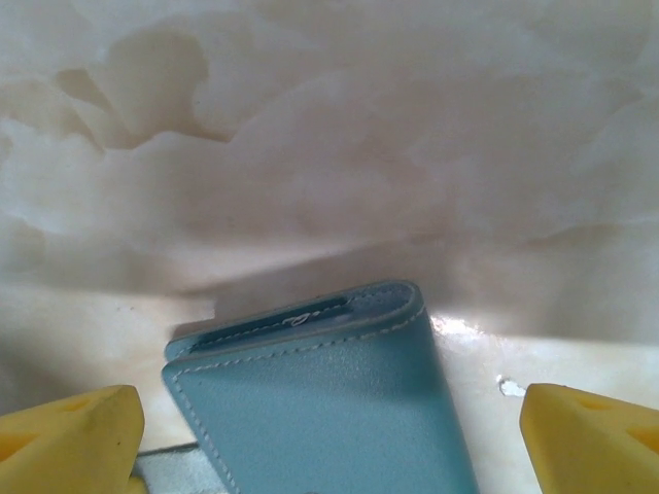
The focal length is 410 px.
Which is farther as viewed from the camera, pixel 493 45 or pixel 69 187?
pixel 69 187

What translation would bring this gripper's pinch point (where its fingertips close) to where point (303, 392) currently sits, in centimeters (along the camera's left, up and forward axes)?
(0.7, 0.1, 0.4)

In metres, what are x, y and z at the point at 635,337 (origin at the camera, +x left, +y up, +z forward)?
(-0.081, -0.023, 0.107)

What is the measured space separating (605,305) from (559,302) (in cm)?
1.2

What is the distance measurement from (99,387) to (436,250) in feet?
0.39

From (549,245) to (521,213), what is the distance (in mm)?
11

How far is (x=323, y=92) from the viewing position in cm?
9.5

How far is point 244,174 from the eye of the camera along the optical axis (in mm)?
104

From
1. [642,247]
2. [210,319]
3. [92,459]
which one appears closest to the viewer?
[92,459]

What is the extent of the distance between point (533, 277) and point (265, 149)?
0.08 m

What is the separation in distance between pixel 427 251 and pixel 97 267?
95mm

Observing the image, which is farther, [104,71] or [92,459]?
[104,71]

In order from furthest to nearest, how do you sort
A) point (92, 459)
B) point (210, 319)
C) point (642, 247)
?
point (210, 319) → point (642, 247) → point (92, 459)

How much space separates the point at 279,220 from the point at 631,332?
98 mm

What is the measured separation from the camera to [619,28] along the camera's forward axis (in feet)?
0.28

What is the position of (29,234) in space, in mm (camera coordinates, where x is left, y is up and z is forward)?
(88, 5, 118)

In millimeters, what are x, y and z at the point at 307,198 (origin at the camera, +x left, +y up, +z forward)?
(6, 14, 104)

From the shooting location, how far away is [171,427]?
136 millimetres

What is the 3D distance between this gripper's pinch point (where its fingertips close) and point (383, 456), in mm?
22

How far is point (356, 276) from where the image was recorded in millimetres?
110

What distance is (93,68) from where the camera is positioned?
10.0cm

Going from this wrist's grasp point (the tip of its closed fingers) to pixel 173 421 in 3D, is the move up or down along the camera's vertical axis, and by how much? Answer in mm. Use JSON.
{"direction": "down", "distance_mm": 22}

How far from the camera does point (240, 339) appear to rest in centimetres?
11.1

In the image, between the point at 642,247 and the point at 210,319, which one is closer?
the point at 642,247

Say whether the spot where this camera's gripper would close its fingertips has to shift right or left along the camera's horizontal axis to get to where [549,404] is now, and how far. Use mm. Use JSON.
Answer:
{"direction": "right", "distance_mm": 45}

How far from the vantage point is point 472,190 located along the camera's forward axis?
0.10 meters

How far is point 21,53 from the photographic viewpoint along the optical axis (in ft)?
0.33
